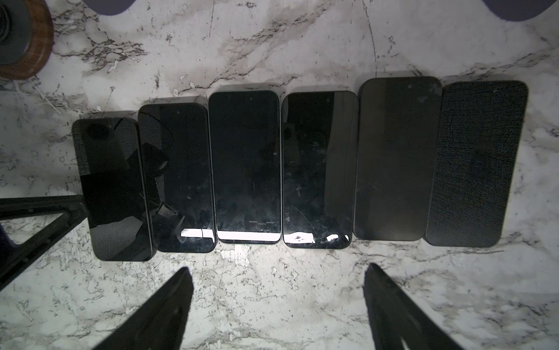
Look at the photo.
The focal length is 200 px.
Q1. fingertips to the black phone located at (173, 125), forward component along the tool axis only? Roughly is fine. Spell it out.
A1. One hundred thirty-one millimetres.

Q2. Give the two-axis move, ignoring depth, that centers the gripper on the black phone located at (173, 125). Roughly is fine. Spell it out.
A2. Left by ninety-four millimetres and up by thirty-five millimetres.

